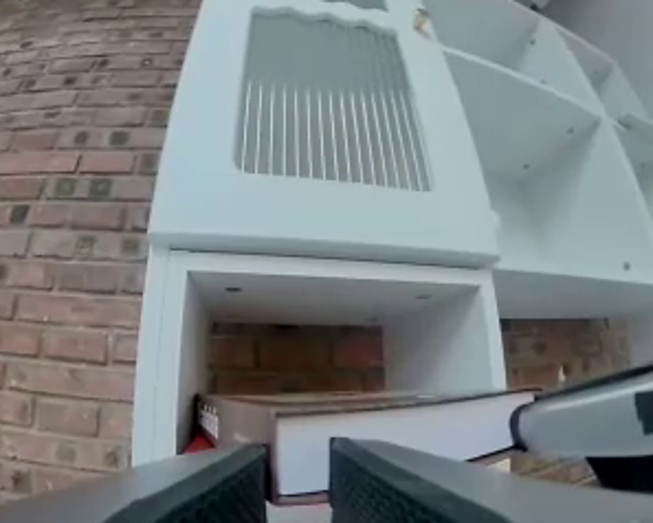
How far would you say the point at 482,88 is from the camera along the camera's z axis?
47.4cm

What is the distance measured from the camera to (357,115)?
0.31 m

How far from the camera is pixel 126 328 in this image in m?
0.47

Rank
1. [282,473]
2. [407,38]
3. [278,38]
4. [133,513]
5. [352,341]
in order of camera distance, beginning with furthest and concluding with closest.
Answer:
[352,341] → [407,38] → [278,38] → [282,473] → [133,513]

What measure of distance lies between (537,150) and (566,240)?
0.619ft

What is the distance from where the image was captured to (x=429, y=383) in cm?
35.4

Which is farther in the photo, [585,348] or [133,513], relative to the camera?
[585,348]

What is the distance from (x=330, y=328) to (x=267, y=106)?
1.225 ft

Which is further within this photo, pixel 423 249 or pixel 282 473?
pixel 423 249

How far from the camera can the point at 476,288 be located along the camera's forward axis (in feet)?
0.97

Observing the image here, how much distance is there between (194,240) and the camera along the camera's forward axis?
0.23 m

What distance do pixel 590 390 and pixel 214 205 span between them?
0.25 meters

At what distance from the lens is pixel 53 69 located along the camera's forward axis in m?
0.60

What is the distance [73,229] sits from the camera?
49.5 cm

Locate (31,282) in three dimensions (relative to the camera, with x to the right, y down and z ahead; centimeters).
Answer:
(-50.4, 2.8, 44.5)

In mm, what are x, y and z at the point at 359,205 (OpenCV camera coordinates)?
(27, -45, 266)

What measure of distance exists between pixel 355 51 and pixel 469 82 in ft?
0.72

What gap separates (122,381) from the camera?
0.44m

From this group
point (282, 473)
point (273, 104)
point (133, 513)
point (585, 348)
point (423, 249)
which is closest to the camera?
point (133, 513)

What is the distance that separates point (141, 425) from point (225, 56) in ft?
1.09

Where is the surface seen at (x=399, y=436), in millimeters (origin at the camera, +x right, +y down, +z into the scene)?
(30, 70, 123)

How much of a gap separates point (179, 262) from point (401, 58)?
33.7cm

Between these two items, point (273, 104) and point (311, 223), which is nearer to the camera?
point (311, 223)
